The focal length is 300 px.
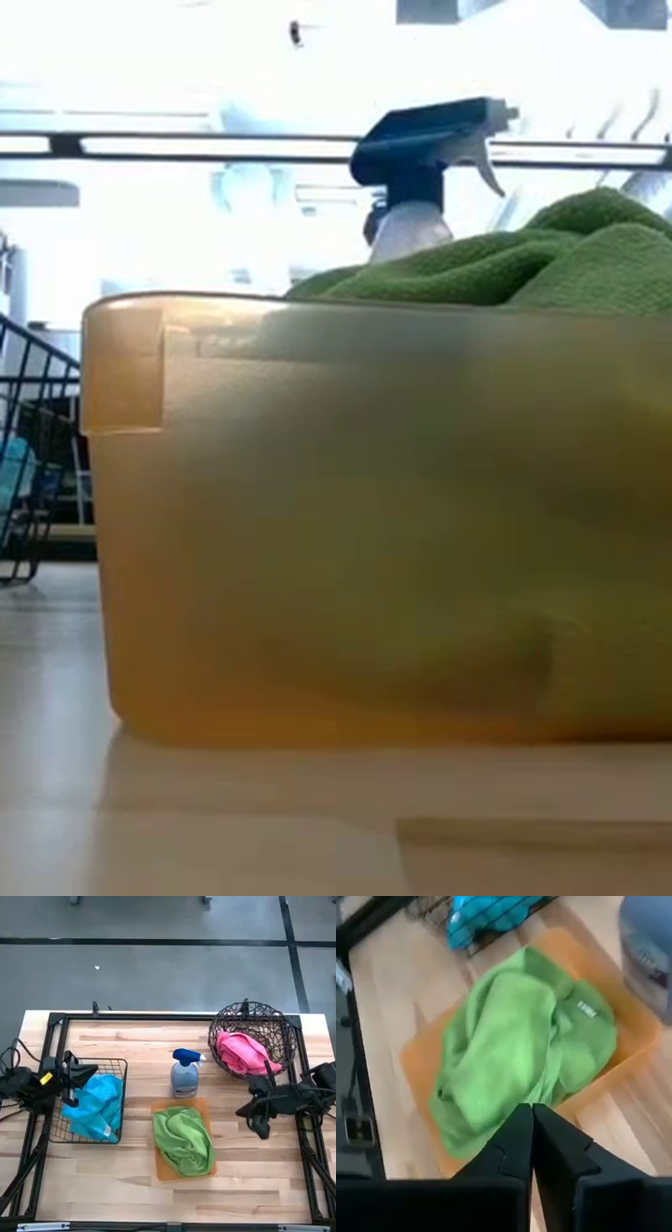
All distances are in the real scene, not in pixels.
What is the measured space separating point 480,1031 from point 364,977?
1.424 feet

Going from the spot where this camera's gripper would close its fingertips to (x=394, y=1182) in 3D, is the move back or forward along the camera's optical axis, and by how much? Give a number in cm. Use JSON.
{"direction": "back", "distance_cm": 7.3}

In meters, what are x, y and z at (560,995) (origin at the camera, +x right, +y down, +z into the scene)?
(0.058, -0.070, 0.310)

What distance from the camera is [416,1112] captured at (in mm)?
433

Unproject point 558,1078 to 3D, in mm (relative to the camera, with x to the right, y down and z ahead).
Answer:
(53, 14, 296)

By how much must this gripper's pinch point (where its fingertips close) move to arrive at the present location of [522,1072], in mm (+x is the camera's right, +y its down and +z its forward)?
(5, -11, 164)

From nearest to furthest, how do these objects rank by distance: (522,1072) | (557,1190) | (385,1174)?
(557,1190) < (522,1072) < (385,1174)

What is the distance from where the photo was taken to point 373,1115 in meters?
0.463

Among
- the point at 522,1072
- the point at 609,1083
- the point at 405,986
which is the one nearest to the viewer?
the point at 522,1072

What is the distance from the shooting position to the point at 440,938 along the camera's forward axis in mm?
543

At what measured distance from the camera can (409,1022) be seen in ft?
1.649

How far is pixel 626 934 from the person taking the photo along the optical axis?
10.49 inches

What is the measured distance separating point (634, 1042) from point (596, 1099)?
0.246 feet

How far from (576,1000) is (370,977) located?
0.454 m

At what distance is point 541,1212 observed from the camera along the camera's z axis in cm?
31.9

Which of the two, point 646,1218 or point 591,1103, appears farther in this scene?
point 591,1103

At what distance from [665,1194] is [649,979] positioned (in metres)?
0.285

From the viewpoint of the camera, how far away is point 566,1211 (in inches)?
2.63

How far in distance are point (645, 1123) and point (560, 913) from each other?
32.0 centimetres

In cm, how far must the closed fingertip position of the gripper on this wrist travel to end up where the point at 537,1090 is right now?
17.0

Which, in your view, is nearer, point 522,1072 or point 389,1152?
point 522,1072

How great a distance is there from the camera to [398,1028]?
1.672 feet

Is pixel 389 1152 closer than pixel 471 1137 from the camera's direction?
No

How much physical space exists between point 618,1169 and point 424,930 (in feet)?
1.980

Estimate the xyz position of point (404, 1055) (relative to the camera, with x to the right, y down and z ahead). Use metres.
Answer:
(-0.133, -0.012, 0.408)

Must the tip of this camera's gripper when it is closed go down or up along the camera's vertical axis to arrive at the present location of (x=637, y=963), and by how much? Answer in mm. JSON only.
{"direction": "up", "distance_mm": 111}

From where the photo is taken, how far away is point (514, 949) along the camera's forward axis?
18.03 inches
